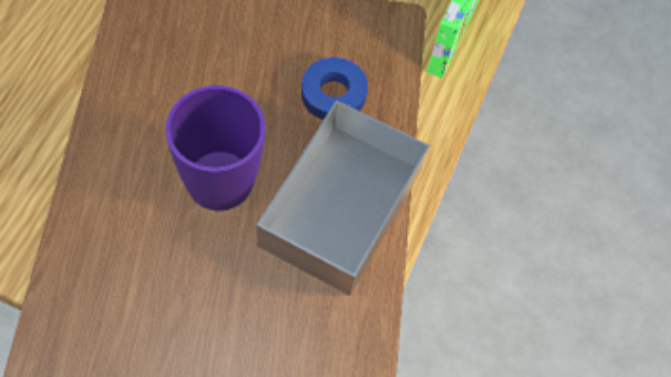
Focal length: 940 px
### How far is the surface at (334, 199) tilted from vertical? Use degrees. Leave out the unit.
90

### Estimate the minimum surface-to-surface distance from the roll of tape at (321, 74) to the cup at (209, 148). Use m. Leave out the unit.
0.086

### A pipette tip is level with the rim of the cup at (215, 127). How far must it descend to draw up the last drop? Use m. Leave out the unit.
0.104

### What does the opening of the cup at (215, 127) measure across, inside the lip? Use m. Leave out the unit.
0.084

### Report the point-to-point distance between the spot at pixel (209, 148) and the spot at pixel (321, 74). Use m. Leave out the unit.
0.146

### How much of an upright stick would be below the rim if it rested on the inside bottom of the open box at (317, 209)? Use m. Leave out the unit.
0.048

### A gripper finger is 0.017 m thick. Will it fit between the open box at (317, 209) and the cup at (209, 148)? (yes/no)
yes

